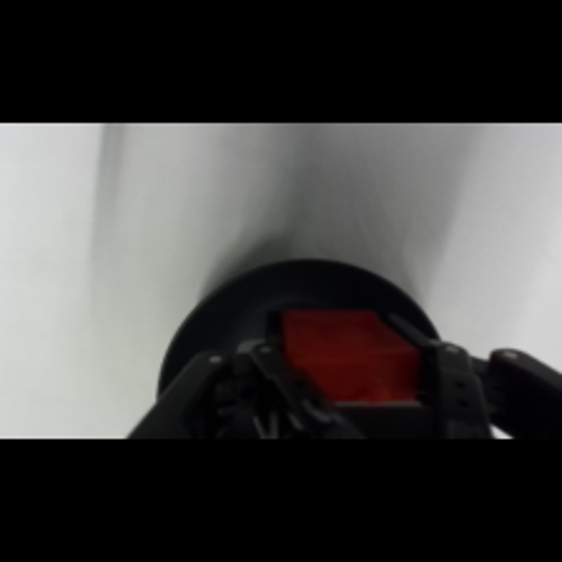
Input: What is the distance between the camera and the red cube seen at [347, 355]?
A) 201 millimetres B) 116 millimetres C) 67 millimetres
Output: B)
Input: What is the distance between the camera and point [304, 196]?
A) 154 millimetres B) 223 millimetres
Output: B)
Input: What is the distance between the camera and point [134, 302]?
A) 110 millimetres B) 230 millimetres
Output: B)
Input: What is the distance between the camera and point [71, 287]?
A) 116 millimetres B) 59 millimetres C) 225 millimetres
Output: C)
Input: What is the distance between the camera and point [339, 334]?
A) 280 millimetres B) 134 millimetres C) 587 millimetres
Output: B)
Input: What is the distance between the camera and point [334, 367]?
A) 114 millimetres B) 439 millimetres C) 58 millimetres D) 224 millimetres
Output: A)
